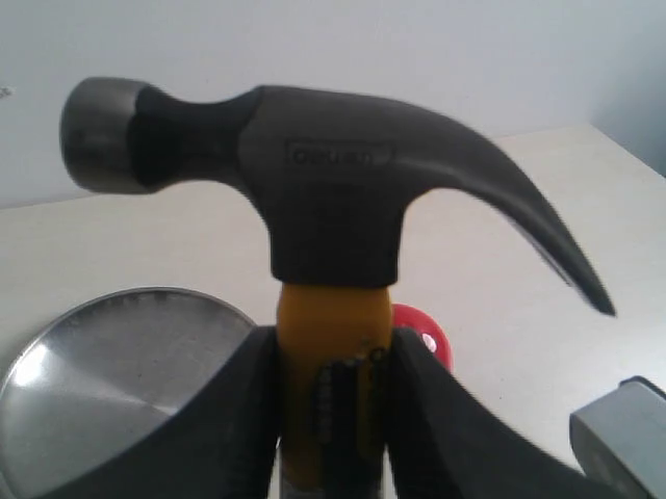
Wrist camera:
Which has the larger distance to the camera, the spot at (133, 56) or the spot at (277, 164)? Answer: I'd go with the spot at (133, 56).
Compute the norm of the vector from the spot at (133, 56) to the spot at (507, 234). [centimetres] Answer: The distance is about 48 centimeters.
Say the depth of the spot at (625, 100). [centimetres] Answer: It's roughly 92 centimeters from the lens.
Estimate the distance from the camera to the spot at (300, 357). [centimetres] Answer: 10 centimeters.
